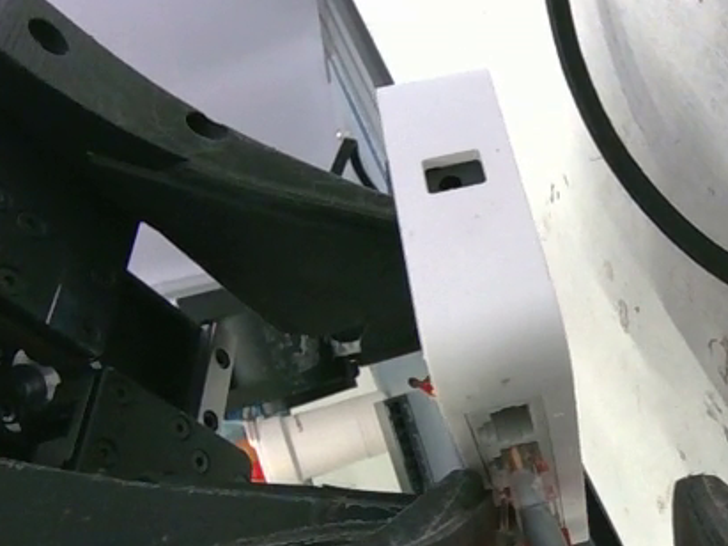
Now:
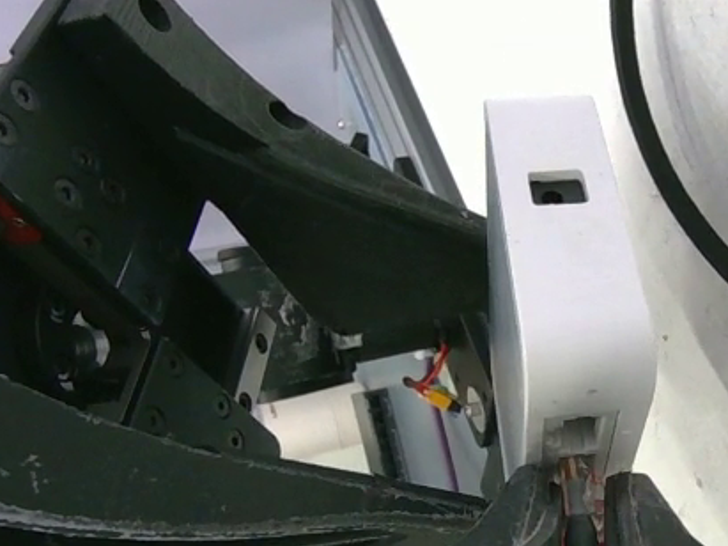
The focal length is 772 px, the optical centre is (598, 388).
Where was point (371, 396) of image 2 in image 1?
[391, 402]
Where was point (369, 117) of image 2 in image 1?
[362, 124]
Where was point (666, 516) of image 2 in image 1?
on the gripper
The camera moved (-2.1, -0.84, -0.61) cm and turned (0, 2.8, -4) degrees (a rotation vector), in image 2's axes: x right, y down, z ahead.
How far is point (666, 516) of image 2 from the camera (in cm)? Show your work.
Same point in image 1: it moves with the camera, so can't triangulate
Estimated depth ≈ 11.3 cm
